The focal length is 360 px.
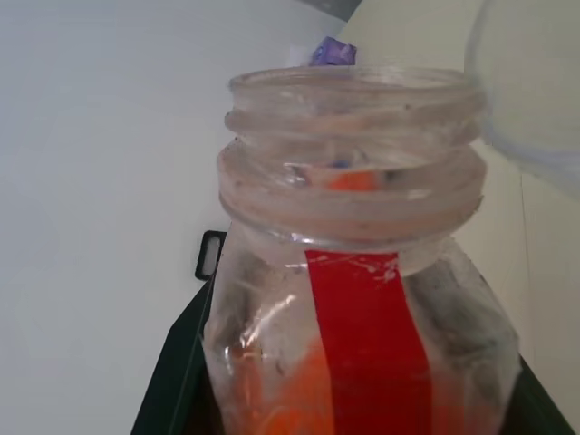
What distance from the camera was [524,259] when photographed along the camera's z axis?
238 millimetres

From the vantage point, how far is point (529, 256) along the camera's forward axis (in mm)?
235

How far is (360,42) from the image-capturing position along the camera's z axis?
24.77 inches

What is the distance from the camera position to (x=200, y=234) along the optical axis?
0.569m

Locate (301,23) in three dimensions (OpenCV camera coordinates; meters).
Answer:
(0.026, -0.439, 0.797)

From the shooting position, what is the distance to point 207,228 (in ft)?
1.869

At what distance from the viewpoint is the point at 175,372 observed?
0.063 metres

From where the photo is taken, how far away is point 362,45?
0.605 metres

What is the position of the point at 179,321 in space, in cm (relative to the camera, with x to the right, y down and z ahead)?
(-2.3, 2.1, 7.4)

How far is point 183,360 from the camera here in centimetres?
6.4

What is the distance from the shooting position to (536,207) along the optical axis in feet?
0.788

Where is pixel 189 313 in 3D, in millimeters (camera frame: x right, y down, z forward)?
(-21, 20, 75)
